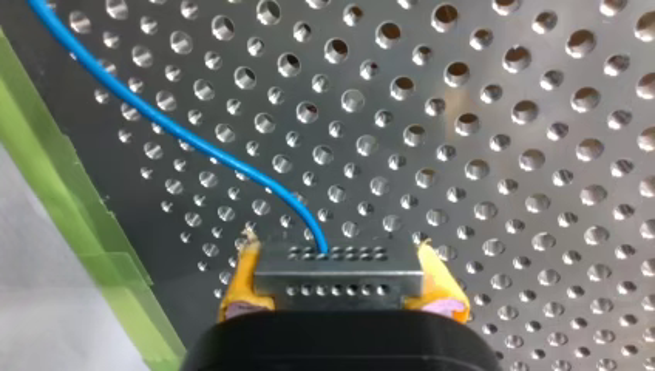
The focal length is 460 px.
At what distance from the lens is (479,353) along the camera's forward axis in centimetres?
7.8

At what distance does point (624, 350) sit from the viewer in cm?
22.3

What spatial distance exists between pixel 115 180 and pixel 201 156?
0.176 feet

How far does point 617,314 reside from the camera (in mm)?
211

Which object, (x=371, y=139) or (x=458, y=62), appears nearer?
(x=458, y=62)

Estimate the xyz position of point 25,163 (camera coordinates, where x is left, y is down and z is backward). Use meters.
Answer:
(0.158, -0.018, -0.243)

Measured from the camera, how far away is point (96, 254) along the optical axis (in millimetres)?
270

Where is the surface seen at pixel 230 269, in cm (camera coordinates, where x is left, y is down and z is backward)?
(5.3, 3.9, -25.2)

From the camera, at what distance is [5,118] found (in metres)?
0.229

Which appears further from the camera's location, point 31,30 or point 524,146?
point 31,30

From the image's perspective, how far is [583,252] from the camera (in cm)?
19.8

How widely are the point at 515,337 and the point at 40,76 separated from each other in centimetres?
25.8

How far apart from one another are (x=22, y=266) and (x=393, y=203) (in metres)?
0.251

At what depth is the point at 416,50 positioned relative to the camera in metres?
0.168

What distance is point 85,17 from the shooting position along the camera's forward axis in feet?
0.623

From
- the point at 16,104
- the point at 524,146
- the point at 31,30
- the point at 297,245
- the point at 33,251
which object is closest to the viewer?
the point at 297,245

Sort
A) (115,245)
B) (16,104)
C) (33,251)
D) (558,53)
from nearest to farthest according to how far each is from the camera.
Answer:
(558,53)
(16,104)
(115,245)
(33,251)

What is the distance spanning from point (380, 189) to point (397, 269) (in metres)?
0.094

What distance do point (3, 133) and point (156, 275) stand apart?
106 millimetres

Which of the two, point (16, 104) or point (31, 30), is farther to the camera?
point (16, 104)

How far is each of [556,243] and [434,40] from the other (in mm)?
101

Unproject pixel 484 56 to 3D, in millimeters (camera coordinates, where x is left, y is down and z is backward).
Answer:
(-54, -50, -164)

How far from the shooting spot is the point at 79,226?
0.853 ft
